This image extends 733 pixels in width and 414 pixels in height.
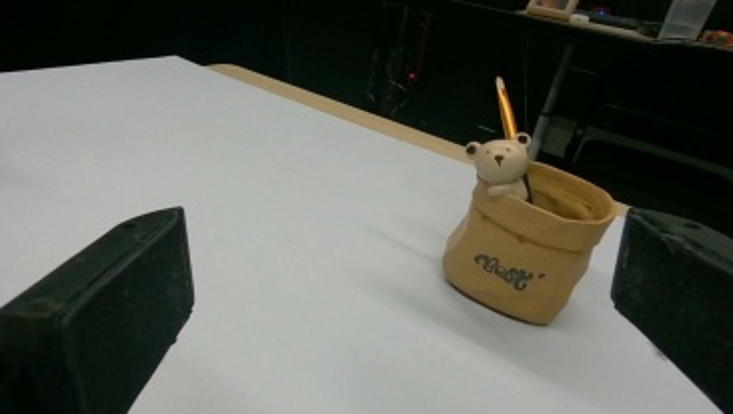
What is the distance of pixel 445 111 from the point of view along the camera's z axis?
2.082 meters

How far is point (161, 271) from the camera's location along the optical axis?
75 millimetres

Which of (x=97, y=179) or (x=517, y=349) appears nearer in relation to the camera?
(x=517, y=349)

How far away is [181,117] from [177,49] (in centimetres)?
91.9

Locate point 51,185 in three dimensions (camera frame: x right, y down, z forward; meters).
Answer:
(-0.233, -0.016, 0.317)

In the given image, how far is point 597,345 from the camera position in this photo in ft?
0.851

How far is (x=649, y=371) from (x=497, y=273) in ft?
0.329

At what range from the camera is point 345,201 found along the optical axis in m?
0.361

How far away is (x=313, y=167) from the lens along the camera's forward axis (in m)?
0.405

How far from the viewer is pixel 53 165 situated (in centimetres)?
34.0

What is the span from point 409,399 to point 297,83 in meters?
1.603

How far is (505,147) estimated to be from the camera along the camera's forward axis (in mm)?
233

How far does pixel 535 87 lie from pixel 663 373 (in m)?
1.670

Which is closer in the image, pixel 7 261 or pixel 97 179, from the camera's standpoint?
pixel 7 261

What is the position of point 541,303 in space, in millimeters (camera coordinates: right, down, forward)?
(101, 55, 251)

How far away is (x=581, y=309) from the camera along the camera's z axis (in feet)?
0.931

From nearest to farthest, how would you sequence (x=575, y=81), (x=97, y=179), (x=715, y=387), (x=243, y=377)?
(x=715, y=387)
(x=243, y=377)
(x=97, y=179)
(x=575, y=81)
